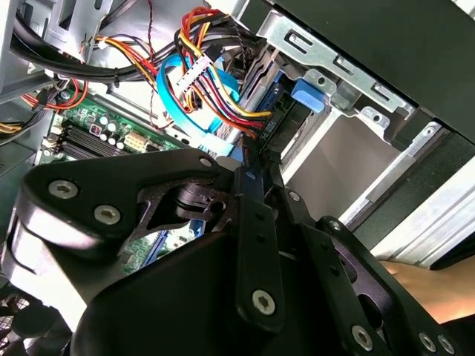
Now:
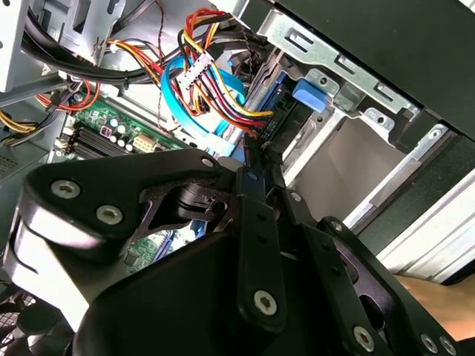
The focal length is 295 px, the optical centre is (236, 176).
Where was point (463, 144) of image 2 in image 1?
[456, 141]
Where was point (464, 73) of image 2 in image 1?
[457, 73]
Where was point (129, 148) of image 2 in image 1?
[120, 146]
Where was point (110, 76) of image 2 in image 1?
[100, 73]
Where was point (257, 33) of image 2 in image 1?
[257, 34]
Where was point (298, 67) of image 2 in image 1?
[294, 66]
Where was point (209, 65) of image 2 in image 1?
[208, 67]
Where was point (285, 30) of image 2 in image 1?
[284, 32]
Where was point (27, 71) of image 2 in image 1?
[13, 70]
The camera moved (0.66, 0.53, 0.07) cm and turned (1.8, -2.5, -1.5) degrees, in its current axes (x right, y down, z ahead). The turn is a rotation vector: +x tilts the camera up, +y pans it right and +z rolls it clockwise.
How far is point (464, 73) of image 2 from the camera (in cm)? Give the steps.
Match in image 1: (457, 73)
Lens distortion: small
With the camera's turn undone = (457, 73) rotated by (-1.8, 2.5, 1.5) degrees = (478, 86)
Shift in x = 478 − 464 = 14 px
Pixels from centre = 478 − 236 = 242 px
Depth = (focal length × move right − pixels from centre × move ahead) ÷ shift = (295 × 0.66 − 242 × 0.07) ÷ 14 = (194.7 − 16.94) ÷ 14 = 177.76 ÷ 14 = 12.7 cm
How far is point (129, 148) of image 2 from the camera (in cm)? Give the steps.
Match in image 1: (120, 146)
Lens distortion: small
With the camera's turn undone = (120, 146) rotated by (-1.8, 2.5, 1.5) degrees = (136, 153)
Shift in x = 136 − 129 = 7 px, too small to triangulate
Depth ≈ 31.3 cm
